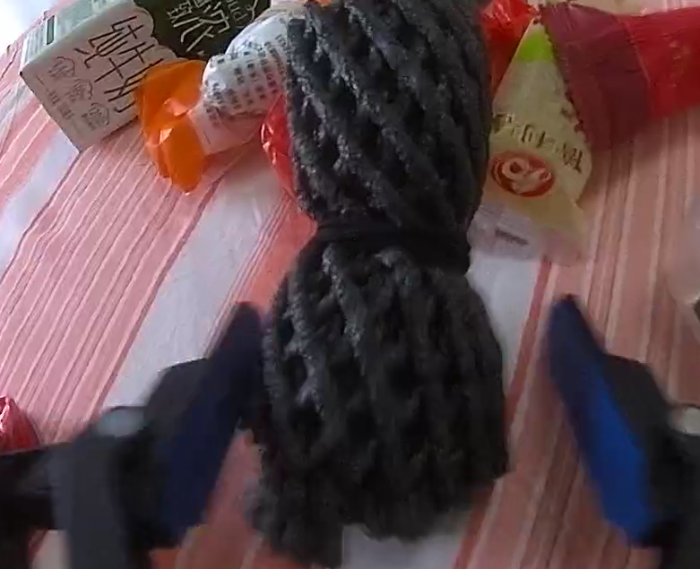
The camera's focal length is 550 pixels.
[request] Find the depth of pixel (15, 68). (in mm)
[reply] About 286 mm.
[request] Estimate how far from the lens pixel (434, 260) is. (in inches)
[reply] About 3.9 in.
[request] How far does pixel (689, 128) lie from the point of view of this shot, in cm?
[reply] About 14.0 cm.
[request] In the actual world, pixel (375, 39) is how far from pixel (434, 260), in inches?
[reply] About 1.8 in.
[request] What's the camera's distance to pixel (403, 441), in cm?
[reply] About 9.3 cm.
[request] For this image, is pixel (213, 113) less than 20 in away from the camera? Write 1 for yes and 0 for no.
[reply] 1
